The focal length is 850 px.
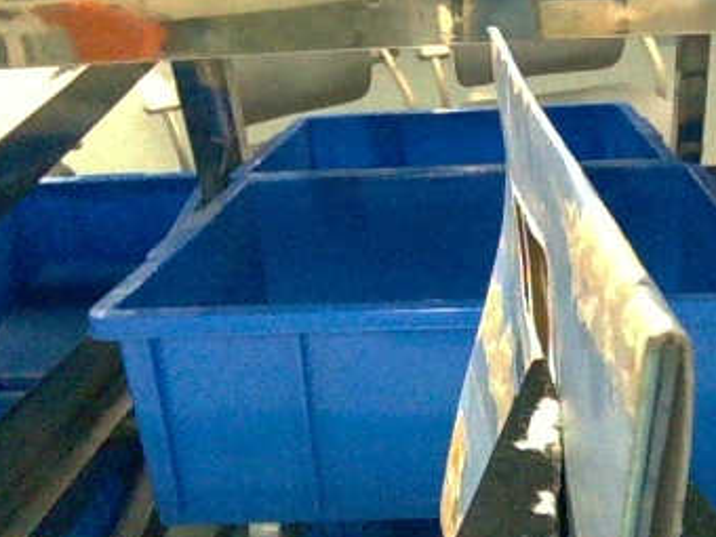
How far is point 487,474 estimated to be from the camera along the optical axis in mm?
78

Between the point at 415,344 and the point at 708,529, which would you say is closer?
the point at 708,529

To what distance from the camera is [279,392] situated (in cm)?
57.7

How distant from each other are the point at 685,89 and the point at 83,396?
2.554 feet

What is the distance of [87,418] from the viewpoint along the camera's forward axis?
81.6 centimetres

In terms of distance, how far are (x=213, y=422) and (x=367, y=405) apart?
0.343 ft

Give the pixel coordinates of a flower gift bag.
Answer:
(580, 371)

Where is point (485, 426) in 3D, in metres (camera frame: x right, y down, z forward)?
(0.025, 0.031, 0.169)

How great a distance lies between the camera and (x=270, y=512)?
617 millimetres

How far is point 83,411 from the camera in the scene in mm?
815

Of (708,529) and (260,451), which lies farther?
(260,451)

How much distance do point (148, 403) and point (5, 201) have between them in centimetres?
27.6

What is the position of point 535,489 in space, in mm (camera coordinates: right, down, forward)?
(16, 20, 75)

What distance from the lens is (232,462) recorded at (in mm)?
606

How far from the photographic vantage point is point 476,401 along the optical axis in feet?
0.590

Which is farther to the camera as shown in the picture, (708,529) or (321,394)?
(321,394)

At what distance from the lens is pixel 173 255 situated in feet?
2.233

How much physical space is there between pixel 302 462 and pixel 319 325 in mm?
108
